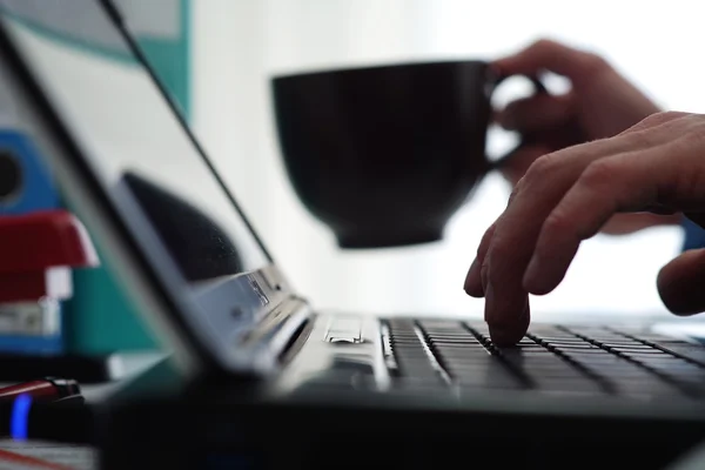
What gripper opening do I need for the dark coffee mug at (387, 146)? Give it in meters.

About 0.084 meters.

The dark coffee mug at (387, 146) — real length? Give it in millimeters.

About 126 millimeters.

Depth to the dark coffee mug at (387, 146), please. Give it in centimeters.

About 57.9 centimeters.

